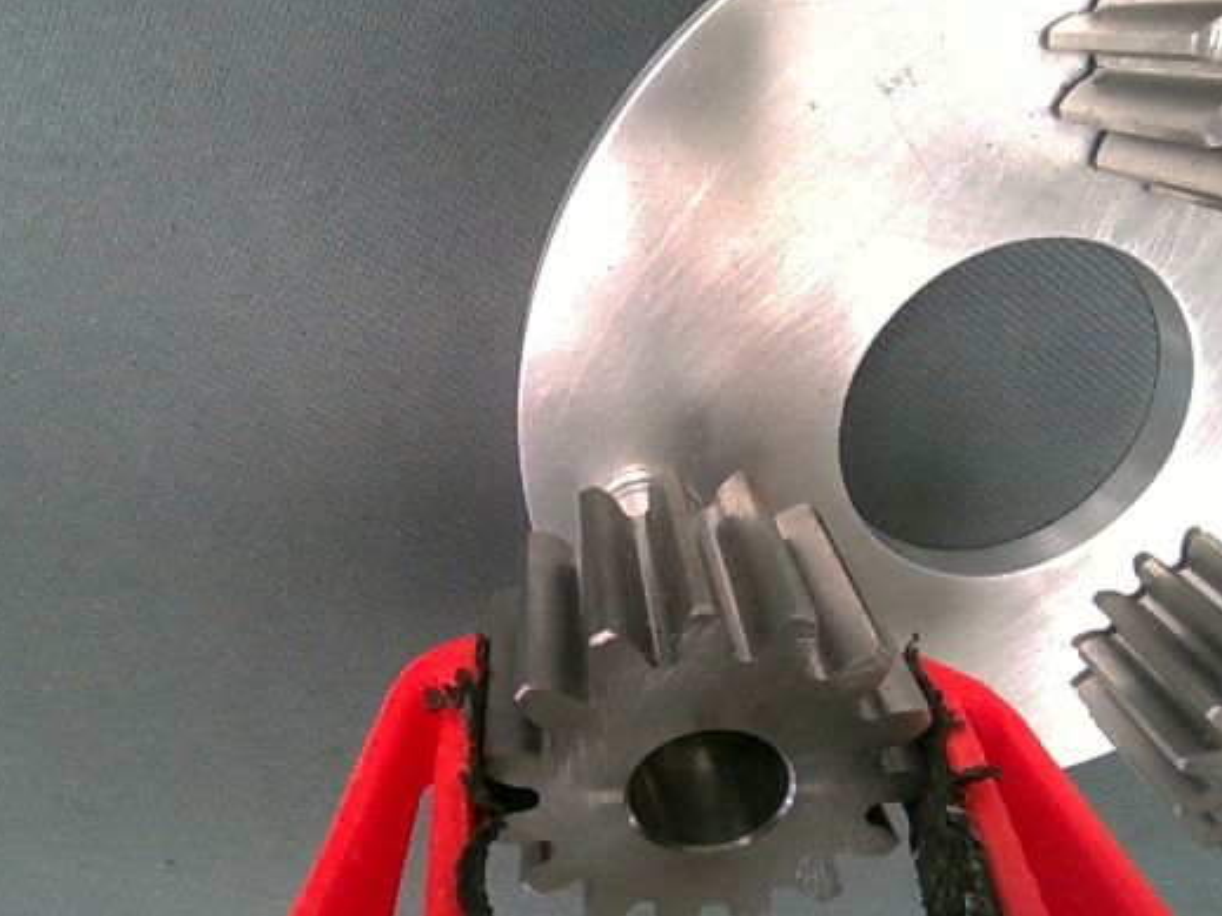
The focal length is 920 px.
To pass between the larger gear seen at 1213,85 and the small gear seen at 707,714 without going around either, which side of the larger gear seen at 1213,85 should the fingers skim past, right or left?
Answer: left
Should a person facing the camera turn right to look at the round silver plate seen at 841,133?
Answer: no
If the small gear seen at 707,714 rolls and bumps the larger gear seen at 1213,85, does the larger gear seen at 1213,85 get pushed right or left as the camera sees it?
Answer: right
